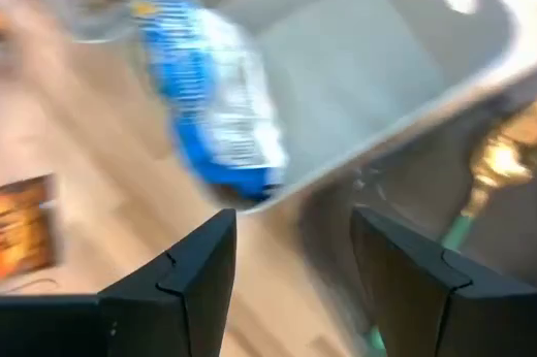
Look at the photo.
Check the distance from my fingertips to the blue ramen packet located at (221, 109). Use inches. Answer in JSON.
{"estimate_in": 3.6}
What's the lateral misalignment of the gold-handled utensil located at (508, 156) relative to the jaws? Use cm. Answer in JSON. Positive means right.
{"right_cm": 15.1}
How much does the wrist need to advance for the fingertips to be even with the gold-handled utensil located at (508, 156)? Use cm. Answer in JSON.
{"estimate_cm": 11.7}
